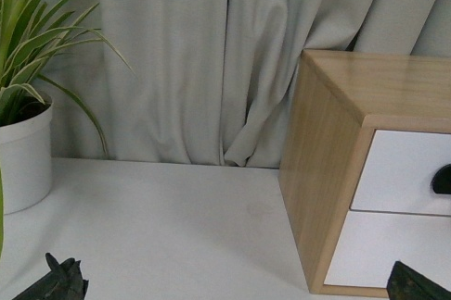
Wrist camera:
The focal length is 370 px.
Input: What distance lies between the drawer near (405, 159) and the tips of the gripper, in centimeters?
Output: 27.9 cm
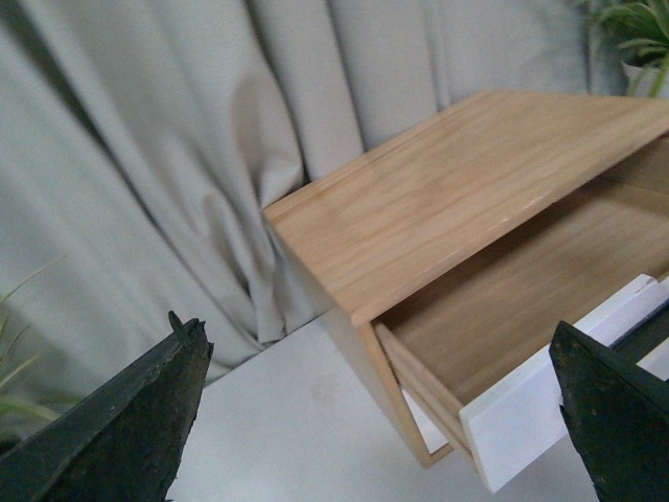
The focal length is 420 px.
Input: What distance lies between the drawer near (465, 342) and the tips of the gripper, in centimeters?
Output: 26.5 cm
